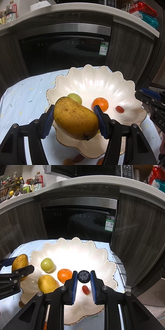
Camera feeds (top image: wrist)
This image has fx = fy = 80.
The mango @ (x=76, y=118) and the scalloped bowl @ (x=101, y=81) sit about 22 centimeters from each other.
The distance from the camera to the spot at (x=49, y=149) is 13 centimeters.
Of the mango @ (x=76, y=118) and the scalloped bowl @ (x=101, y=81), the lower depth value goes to the mango.
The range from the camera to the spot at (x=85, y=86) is 28 centimeters.
